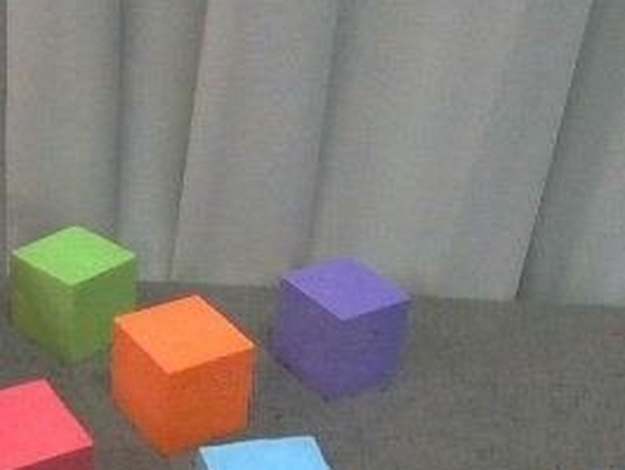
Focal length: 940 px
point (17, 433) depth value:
0.44 m
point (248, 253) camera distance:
0.73 m
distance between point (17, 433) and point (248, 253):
0.31 m
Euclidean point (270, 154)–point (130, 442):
0.24 m
